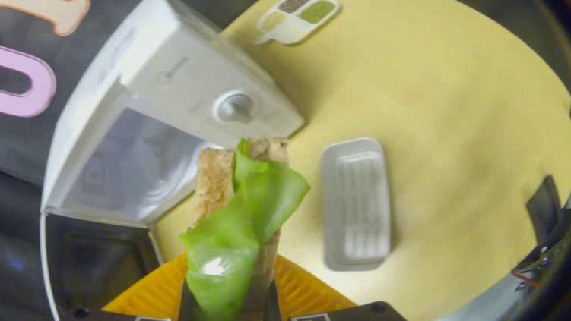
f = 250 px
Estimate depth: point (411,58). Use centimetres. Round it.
30 centimetres

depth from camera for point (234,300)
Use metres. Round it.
0.08 metres

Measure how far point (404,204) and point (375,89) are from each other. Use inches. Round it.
7 inches

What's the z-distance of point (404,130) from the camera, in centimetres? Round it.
29 centimetres

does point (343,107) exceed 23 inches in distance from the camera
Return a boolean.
false

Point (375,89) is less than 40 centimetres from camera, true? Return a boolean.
true

